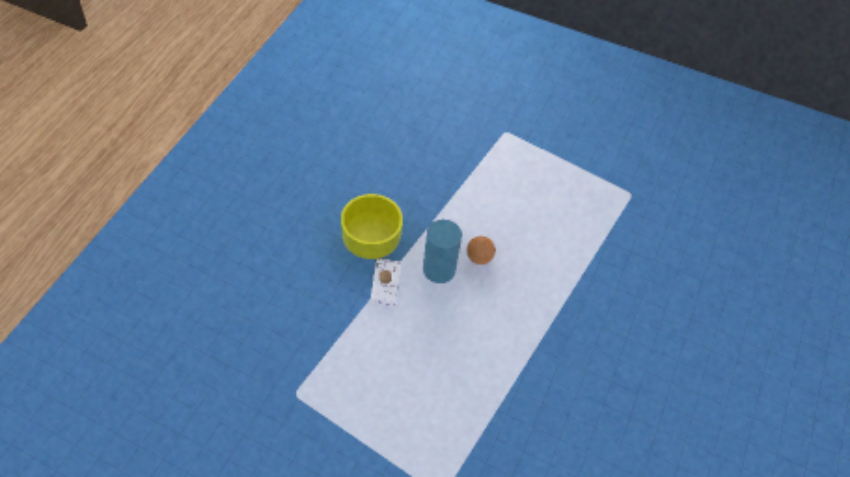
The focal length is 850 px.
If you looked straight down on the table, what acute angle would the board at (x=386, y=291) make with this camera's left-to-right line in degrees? 84
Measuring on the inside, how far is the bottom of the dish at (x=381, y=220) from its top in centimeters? 3
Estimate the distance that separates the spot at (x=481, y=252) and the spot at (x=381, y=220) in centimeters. 16
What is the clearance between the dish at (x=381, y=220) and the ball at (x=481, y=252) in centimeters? 9
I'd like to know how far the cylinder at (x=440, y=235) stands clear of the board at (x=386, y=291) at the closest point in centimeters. 3
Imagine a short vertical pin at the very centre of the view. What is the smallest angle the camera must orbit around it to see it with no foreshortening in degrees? 55
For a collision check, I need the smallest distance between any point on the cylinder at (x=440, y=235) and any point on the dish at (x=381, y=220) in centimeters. 4
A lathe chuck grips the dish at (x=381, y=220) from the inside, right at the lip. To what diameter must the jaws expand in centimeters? 8
